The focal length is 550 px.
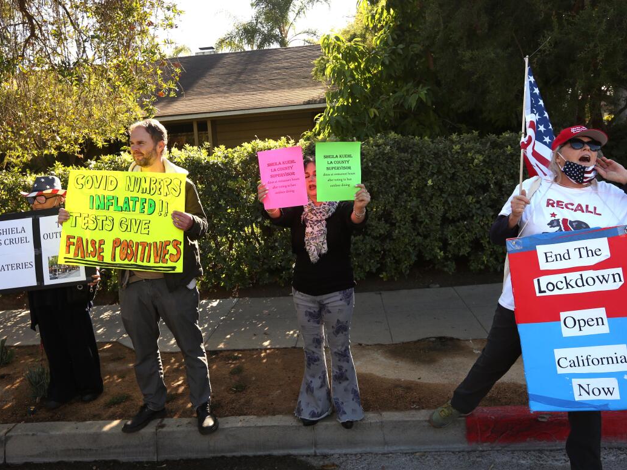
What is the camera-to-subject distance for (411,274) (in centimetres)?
762

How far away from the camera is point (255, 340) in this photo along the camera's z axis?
5.65 metres

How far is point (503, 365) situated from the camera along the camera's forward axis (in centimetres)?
336

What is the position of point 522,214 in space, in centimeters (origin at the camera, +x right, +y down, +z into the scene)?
(119, -11, 309)

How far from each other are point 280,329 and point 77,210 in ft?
9.06

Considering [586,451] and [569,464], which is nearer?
[586,451]

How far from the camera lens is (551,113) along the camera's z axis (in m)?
7.36

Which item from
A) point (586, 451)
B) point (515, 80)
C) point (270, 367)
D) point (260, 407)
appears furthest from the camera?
point (515, 80)

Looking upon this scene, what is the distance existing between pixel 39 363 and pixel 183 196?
2.83 m

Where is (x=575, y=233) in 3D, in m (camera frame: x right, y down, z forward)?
(1.39, -0.01, 2.88)

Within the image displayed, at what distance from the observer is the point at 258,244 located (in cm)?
745

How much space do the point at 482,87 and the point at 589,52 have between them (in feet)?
4.81

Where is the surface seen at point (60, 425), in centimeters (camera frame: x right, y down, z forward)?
(-184, 139, 409)

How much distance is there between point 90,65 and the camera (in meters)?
6.97

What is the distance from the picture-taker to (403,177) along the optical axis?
276 inches

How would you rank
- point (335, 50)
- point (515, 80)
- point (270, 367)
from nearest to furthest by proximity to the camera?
point (270, 367) < point (515, 80) < point (335, 50)

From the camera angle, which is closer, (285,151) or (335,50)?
(285,151)

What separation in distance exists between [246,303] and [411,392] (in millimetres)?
3239

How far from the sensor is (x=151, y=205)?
3.72 meters

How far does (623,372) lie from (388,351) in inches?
101

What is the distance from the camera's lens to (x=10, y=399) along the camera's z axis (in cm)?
463

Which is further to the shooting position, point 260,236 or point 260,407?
point 260,236

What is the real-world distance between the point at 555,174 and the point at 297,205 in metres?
1.58
